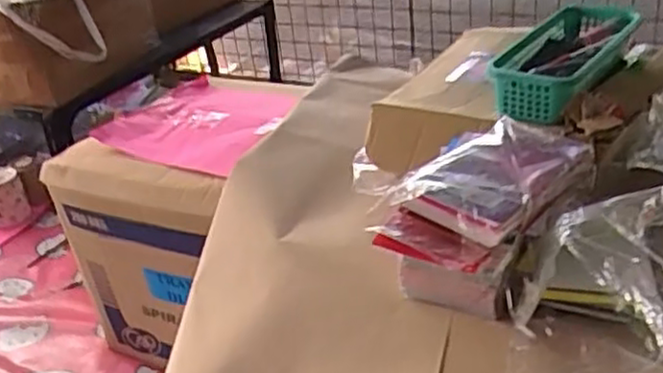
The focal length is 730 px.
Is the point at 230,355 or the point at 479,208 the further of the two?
the point at 230,355

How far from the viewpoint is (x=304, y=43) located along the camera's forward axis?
2.27 metres

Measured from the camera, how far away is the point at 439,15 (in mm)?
2057

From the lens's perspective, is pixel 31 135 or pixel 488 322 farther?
pixel 31 135

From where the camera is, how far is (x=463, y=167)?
1.908ft

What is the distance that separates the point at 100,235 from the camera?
89.9cm

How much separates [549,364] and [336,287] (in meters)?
0.21

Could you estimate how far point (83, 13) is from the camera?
4.710 ft

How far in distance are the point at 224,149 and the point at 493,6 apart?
133.7cm

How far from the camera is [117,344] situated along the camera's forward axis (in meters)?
1.03

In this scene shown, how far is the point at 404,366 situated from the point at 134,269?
0.46 meters

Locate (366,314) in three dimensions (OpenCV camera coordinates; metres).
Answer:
(0.029, 0.110, 0.617)

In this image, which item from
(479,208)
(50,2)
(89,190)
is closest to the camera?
(479,208)

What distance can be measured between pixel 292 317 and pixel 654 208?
31.2 centimetres

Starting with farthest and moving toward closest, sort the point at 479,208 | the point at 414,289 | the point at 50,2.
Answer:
the point at 50,2 > the point at 414,289 > the point at 479,208

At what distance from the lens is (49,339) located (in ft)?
3.56

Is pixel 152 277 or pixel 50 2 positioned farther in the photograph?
pixel 50 2

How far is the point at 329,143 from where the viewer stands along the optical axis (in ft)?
2.72

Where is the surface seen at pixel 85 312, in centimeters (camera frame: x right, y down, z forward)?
(-39.0, 20.0, 113.4)

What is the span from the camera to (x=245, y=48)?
2.23 meters

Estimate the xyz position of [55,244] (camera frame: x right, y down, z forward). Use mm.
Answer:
(-504, 108, 1312)

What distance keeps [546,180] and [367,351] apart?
0.20 m

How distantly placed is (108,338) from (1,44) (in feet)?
2.33
